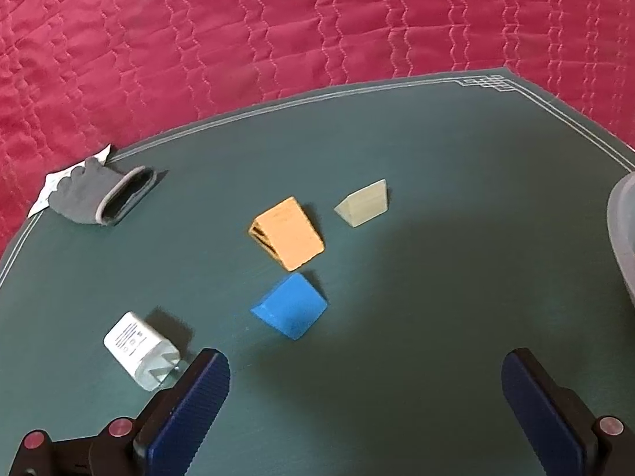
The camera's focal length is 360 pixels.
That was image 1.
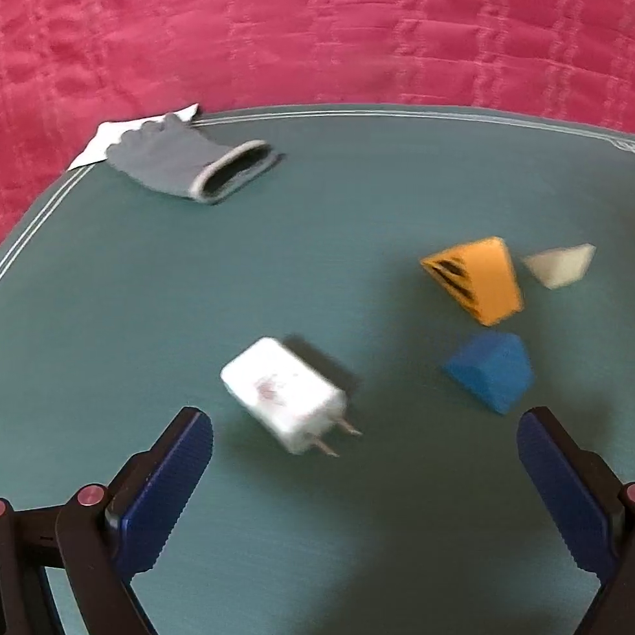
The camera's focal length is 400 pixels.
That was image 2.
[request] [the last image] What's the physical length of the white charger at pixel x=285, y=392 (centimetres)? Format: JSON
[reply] {"result_cm": 4.9}
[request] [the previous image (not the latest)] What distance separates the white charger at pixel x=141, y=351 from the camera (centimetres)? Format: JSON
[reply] {"result_cm": 15.9}
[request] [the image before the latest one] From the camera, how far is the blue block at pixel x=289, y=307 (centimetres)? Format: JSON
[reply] {"result_cm": 18.7}
